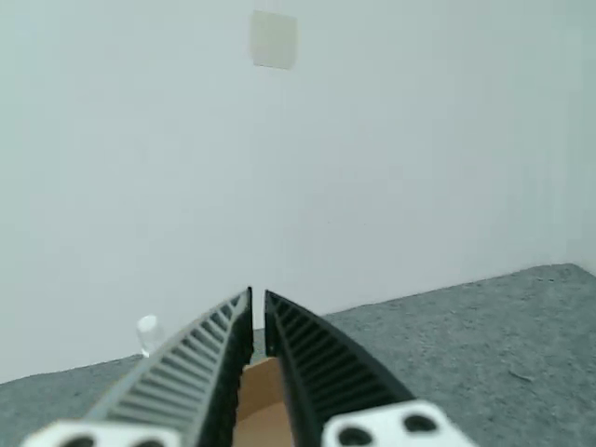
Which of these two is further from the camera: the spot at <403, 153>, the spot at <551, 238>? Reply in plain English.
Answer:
The spot at <551, 238> is farther.
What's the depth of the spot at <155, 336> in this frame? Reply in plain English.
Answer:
Estimated at 33.1 cm.
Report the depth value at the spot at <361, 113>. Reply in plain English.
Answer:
It's 53.6 cm away.
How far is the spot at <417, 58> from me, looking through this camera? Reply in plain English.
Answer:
Roughly 53.3 cm from the viewpoint.
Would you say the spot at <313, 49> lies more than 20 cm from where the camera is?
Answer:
yes
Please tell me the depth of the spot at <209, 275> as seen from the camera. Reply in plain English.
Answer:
The spot at <209, 275> sits about 54.5 cm away.
